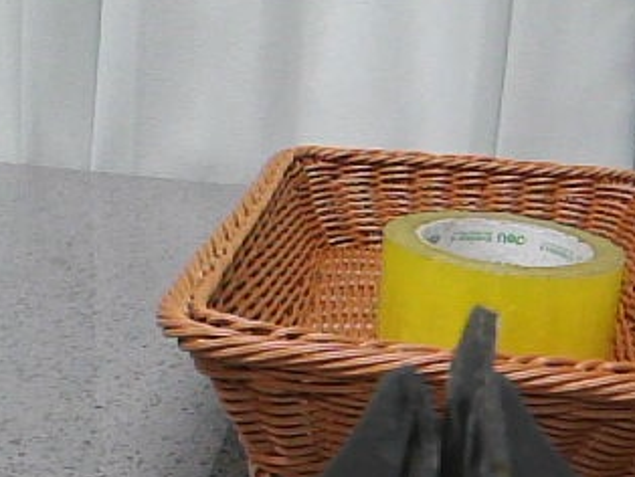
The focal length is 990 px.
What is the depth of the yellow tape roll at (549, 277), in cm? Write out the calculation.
Actual span ≈ 10.2 cm
Edge pixels: (384, 270), (617, 295)
Span in the image = sqrt((617 - 384)^2 + (295 - 270)^2) = 234 px
Depth = focal length * actual span / span in the image = 990 * 10.2 / 234 = 43.2 cm
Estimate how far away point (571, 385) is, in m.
0.299
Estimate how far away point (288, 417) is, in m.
0.318
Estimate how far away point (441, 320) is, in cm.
41.2
